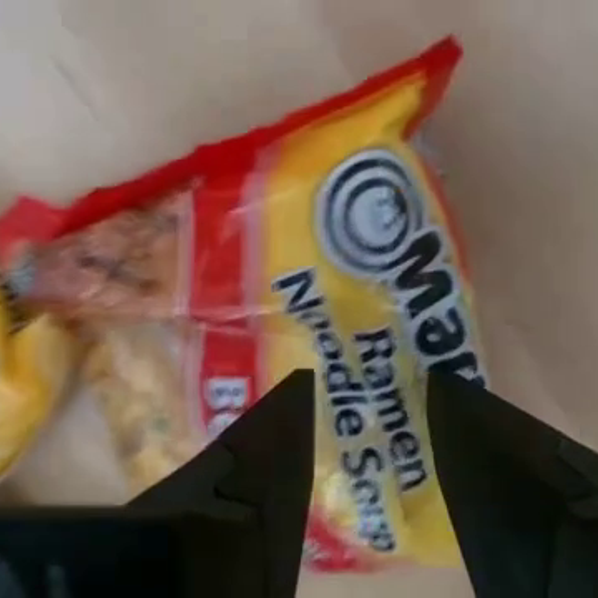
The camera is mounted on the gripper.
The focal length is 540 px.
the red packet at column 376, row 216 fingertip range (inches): 1.4
